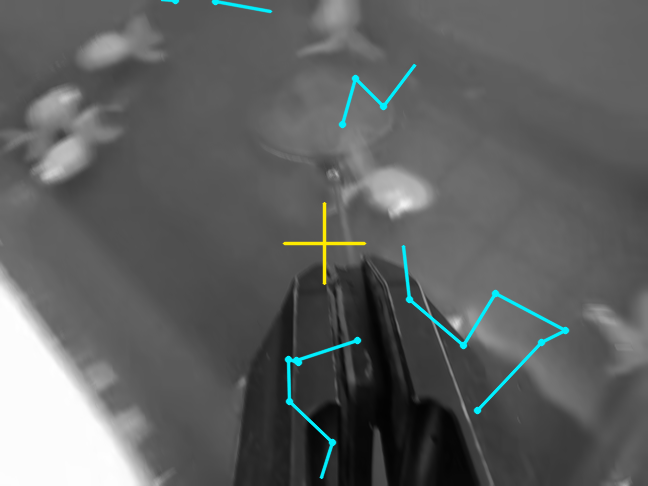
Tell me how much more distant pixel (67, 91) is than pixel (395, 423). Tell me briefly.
Close to 13.7 cm.
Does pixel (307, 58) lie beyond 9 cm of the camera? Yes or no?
yes
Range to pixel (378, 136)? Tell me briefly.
Estimated at 18.3 cm.
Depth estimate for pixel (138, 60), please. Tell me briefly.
About 20.6 cm.
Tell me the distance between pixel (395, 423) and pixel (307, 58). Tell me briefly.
Just about 18.8 cm.
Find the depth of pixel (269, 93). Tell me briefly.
Depth: 19.8 cm.
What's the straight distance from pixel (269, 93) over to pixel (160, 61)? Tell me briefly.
Estimated: 6.3 cm.
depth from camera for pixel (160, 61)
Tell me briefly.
Approximately 20.7 cm.
